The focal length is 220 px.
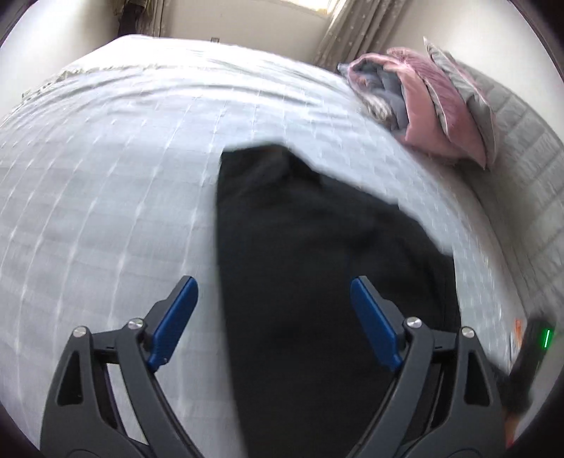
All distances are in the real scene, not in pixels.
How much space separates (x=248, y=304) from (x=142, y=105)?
1.569 feet

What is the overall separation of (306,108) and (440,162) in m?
0.70

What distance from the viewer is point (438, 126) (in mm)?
588

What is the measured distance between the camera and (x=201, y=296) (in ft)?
0.65

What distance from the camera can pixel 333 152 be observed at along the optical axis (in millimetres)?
464

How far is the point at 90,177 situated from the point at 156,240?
16.8 cm

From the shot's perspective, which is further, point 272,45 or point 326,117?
point 272,45

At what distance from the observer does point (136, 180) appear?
0.25 m

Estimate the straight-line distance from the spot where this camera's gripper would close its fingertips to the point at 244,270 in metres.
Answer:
0.07

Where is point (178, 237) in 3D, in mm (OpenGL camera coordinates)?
(-106, -16, -225)

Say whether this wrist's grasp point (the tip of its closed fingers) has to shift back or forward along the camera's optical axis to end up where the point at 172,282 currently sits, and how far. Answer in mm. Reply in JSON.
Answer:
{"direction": "forward", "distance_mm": 65}

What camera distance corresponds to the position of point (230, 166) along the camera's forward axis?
0.27m

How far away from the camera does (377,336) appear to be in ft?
0.26

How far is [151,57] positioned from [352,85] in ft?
3.33

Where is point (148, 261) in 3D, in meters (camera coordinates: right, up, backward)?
(-0.130, -0.040, -0.198)

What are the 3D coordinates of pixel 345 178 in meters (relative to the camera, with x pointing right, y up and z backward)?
(0.145, 0.089, -0.412)

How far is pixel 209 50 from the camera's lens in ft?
2.62

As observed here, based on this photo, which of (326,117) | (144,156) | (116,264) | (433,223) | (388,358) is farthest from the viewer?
(326,117)

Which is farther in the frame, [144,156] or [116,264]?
[144,156]

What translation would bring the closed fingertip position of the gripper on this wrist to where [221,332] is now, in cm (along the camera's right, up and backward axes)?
(-4.9, -6.9, -5.3)

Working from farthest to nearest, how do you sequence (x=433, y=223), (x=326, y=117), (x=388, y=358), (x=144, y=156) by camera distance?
1. (x=326, y=117)
2. (x=433, y=223)
3. (x=144, y=156)
4. (x=388, y=358)

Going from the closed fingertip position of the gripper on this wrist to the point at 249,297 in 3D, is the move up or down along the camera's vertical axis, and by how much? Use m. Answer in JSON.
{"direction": "down", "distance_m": 0.030}

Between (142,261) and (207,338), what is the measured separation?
10.3cm

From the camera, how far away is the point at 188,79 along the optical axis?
0.51m

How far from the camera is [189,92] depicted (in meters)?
0.46

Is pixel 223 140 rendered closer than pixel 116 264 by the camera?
No

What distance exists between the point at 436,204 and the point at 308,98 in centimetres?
53.4
